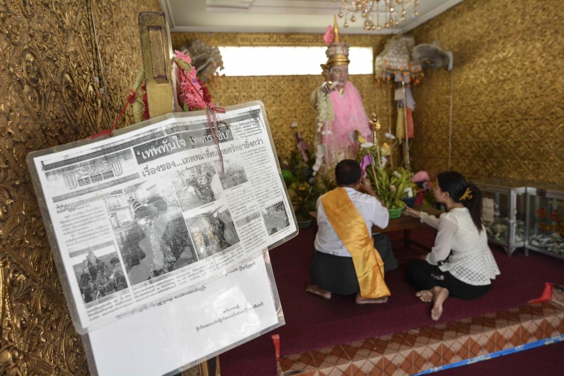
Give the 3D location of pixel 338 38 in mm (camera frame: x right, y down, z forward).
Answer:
(595, -1591, 3564)

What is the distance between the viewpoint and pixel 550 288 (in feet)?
7.70

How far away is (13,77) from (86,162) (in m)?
0.22

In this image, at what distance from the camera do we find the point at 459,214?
2088 mm

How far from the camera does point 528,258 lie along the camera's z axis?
2877 mm

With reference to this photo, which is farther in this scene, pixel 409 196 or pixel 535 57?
pixel 535 57

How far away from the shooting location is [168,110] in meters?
0.71

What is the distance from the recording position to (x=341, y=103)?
12.4 feet

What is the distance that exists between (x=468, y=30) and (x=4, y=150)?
5299 millimetres

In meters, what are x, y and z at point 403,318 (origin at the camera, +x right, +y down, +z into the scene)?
(0.74, 0.80, 2.06)

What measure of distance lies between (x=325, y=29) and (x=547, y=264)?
4766mm

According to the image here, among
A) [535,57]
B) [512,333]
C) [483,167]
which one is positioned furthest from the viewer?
[483,167]

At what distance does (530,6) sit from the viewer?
356cm

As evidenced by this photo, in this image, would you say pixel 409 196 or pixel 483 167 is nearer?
pixel 409 196

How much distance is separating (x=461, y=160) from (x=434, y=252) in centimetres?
325

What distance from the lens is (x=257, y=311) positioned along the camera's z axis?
2.53 feet

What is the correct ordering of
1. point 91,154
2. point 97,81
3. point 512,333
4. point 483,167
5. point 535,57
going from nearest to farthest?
point 91,154 < point 97,81 < point 512,333 < point 535,57 < point 483,167

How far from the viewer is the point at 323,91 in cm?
384

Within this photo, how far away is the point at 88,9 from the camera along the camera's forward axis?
1.11 meters

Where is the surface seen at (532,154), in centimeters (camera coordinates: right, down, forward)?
(278, -37, 373)

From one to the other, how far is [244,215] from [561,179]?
4029mm

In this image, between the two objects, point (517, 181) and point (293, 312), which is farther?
point (517, 181)

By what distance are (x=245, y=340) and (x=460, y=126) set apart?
4.97 m
